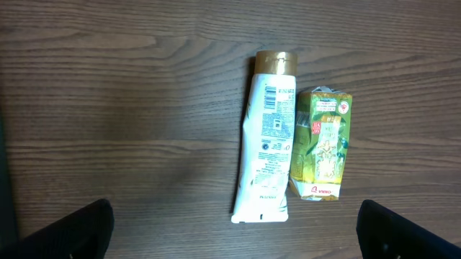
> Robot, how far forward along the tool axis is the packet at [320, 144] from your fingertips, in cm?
15.5 cm.
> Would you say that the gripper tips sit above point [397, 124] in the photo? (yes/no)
No.
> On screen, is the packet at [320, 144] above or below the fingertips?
Above.
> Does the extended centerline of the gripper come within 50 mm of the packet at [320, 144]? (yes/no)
No.
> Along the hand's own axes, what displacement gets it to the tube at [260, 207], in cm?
3.6 cm to the right, 13.9 cm down, 14.5 cm forward.
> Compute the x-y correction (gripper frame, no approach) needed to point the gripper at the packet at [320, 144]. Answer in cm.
10.0 cm to the right, 5.6 cm down.
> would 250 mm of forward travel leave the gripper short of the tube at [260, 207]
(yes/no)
No.
